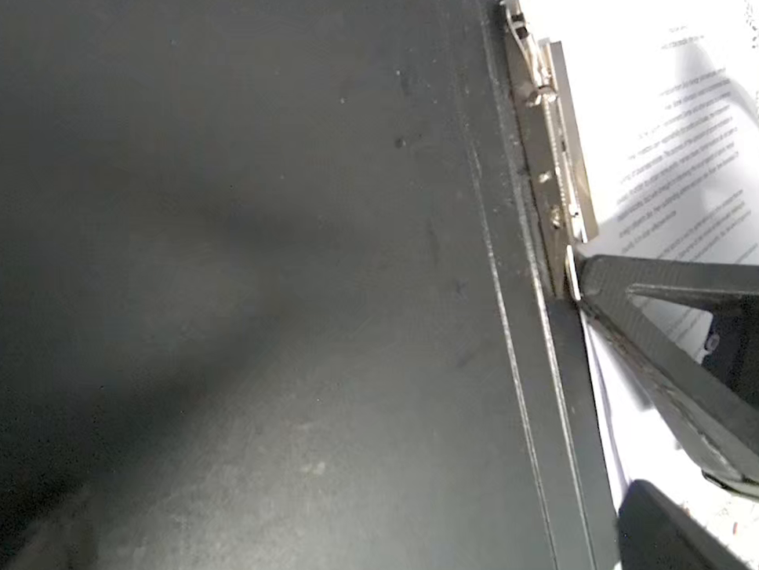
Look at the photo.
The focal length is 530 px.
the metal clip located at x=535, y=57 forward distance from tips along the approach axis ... 12 cm.
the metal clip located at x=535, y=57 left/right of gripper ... Right.
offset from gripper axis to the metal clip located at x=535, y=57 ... Right: 6 cm, up: 5 cm.
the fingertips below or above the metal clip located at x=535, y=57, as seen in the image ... Below.
